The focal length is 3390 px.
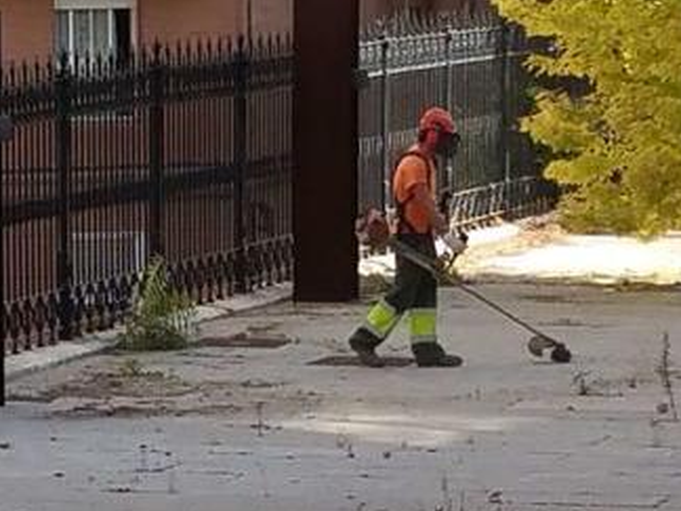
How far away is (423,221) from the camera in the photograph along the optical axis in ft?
62.5

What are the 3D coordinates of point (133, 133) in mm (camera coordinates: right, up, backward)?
(-1299, 766, -21466)

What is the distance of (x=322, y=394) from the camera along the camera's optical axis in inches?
699

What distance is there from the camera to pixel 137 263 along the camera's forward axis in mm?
21551

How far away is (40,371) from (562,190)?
13.9 meters

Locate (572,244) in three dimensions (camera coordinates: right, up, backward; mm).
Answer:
(1979, 91, -28853)

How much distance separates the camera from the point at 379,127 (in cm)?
2610

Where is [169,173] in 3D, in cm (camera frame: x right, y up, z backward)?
(-111, 53, -2204)

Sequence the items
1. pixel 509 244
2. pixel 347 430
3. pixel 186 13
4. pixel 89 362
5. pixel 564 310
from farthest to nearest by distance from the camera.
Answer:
pixel 186 13
pixel 509 244
pixel 564 310
pixel 89 362
pixel 347 430

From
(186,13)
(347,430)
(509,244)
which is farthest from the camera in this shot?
(186,13)

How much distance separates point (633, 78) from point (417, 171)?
18.6 ft

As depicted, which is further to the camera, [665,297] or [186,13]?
[186,13]

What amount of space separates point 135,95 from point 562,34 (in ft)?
15.2

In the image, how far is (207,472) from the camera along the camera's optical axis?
1460 cm

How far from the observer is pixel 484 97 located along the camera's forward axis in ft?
98.9

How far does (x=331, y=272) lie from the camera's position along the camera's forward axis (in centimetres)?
2313

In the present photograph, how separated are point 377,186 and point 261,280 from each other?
8.97 ft

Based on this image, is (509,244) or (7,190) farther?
(509,244)

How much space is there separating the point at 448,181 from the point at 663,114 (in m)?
4.82

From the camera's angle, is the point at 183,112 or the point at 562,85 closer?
the point at 183,112

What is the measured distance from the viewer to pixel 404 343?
20431 millimetres

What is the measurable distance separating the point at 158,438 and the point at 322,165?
7584mm

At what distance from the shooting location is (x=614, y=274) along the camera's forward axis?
84.9 feet
